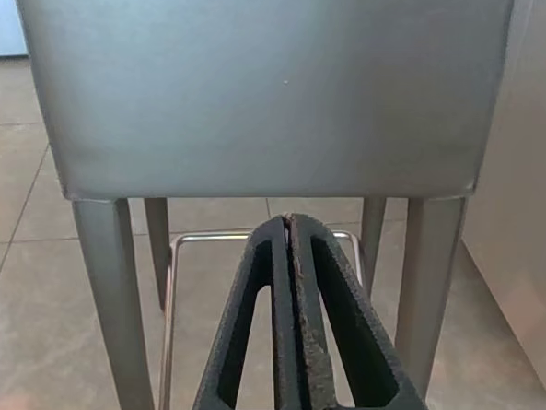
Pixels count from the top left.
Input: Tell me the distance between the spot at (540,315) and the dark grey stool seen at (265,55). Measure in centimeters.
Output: 64.6 centimetres
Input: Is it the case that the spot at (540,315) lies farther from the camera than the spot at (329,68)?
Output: yes
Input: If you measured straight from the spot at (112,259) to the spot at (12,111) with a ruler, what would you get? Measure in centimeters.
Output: 146.3 centimetres
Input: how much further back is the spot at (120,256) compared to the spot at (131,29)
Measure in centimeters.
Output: 13.4 centimetres
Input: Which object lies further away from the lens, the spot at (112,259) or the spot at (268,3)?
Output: the spot at (112,259)
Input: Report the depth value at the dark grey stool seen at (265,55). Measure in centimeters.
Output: 46.0 centimetres
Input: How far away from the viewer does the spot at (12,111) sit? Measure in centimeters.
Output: 183.8 centimetres
